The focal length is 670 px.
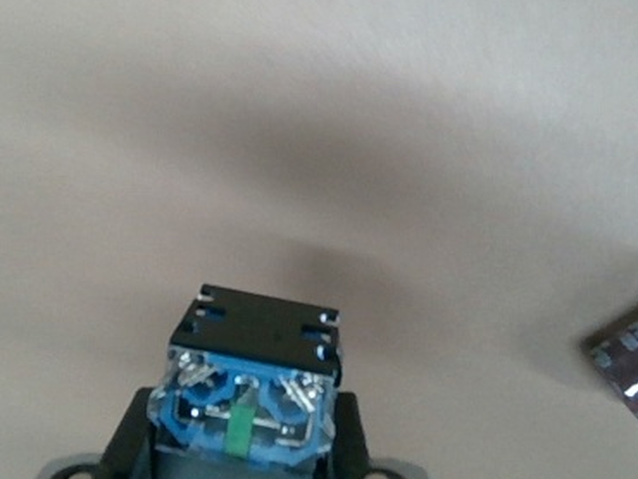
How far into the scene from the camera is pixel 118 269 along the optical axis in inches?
10.10

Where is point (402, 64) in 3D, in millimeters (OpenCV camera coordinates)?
(29, -61, 230)

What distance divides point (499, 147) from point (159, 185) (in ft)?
0.41

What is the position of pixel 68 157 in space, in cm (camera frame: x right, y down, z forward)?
(-9.5, -3.1, 24.7)

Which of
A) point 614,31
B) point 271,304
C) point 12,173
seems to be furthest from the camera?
point 12,173

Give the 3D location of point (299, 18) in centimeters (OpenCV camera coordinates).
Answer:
(-0.7, -7.8, 22.8)

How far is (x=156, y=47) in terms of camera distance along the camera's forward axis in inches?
9.23

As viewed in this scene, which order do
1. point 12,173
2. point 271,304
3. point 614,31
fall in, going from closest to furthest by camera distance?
point 271,304
point 614,31
point 12,173

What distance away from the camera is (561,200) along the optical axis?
23.8 cm

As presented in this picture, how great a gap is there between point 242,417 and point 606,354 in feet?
0.51

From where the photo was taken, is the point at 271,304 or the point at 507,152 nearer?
the point at 271,304

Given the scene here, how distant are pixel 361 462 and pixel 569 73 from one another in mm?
159

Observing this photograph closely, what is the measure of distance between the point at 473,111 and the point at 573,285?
0.239 feet

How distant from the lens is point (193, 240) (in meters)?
0.25

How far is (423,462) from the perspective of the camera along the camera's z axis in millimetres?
267

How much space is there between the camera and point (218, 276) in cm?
25.4

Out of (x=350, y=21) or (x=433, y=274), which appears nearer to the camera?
(x=350, y=21)

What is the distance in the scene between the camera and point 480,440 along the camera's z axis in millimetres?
263

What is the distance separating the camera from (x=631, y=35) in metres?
0.22

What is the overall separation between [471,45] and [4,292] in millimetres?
201

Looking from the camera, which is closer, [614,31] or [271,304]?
[271,304]

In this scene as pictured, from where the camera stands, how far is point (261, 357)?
0.13 metres

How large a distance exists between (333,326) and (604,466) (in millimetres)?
168
